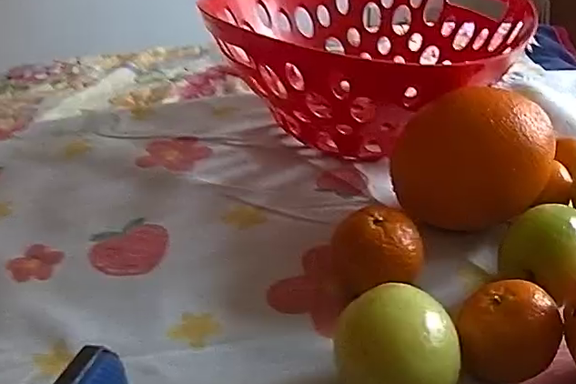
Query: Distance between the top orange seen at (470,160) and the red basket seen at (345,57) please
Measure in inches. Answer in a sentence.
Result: A string stretched from the top orange seen at (470,160) to the red basket seen at (345,57) would measure 3.4 in.
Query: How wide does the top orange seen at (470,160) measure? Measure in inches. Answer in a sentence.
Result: Measured across, the top orange seen at (470,160) comes to 3.6 in.
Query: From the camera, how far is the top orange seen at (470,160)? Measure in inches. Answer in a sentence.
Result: Seen from the camera, the top orange seen at (470,160) lies at a depth of 11.2 in.
